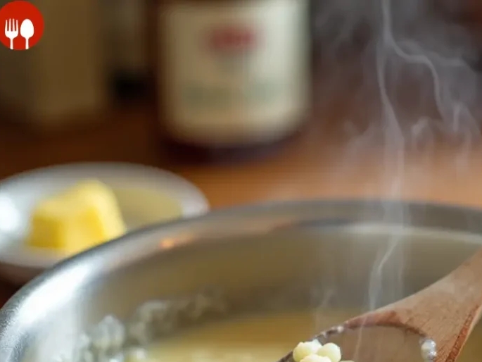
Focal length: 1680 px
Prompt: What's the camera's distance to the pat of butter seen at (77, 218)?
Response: 26.1 inches.

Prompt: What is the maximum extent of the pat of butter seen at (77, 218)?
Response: 1.5 inches.

